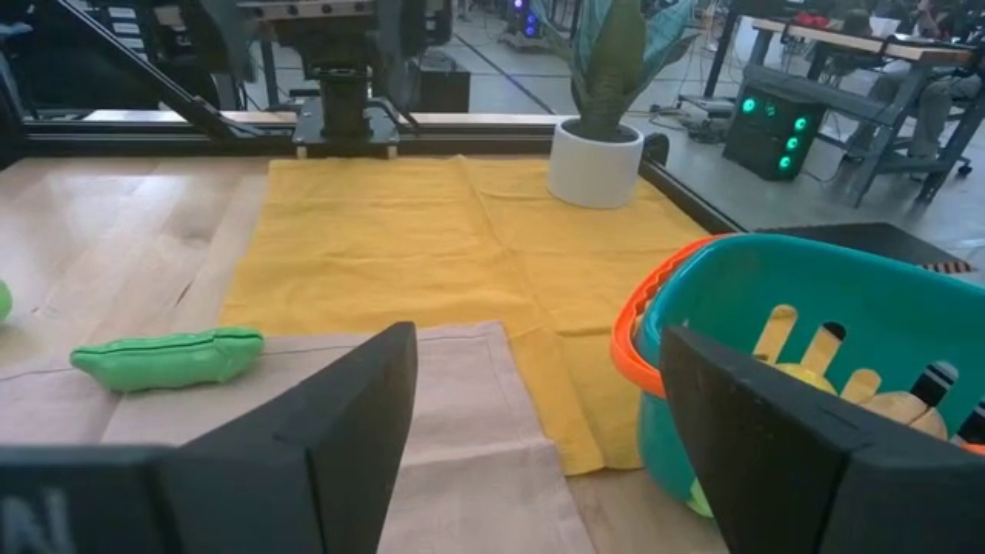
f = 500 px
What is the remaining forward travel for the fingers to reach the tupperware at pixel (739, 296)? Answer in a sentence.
The forward offset of the tupperware at pixel (739, 296) from the gripper's fingertips along the gripper's axis is 7.4 in.

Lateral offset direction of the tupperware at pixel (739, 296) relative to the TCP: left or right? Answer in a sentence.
Relative to the gripper, the tupperware at pixel (739, 296) is on the right.

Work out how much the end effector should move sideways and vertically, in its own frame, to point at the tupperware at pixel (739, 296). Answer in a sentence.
The alignment correction needed for the tupperware at pixel (739, 296) in gripper coordinates is 5.6 in to the right and 2.5 in down.

